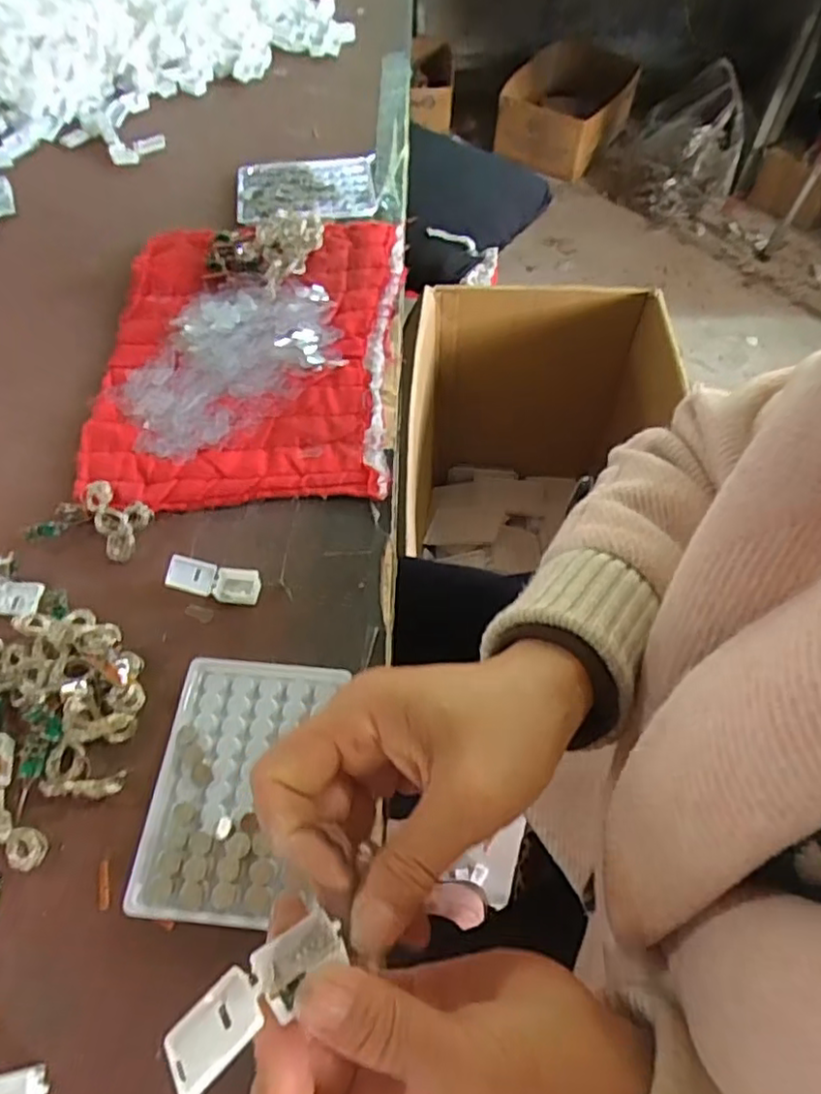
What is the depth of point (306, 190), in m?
0.632
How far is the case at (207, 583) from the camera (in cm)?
40.6
